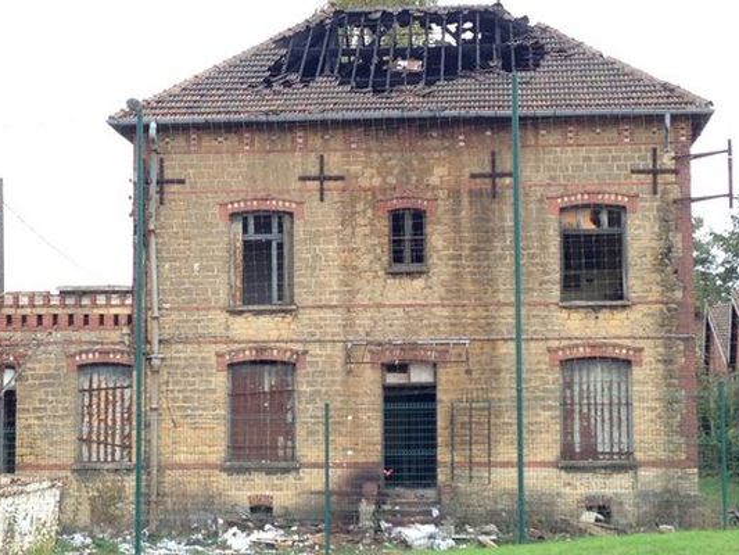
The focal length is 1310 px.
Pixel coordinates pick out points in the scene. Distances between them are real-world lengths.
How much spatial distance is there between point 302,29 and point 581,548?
13.7 m

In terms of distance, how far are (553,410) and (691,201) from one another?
15.5 feet

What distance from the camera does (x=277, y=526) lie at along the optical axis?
24.4 meters

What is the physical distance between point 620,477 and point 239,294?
8.01 m

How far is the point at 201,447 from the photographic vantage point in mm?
25007

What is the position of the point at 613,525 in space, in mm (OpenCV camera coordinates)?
(4504, 4568, 24280)

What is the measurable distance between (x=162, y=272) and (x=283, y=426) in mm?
3771

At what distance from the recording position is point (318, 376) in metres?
25.0

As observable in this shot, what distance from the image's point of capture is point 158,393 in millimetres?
25074

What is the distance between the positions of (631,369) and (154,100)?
1061cm

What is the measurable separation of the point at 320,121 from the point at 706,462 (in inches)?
399

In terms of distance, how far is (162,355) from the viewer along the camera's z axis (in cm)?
2512

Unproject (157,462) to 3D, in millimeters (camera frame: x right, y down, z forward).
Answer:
(-4047, 3531, 24980)

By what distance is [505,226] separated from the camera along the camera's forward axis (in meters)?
25.0

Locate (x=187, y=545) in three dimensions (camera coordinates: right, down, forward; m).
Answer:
(-3.23, 4.77, 23.30)

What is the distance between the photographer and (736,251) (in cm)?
5878

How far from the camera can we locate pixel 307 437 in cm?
2491

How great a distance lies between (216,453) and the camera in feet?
82.0
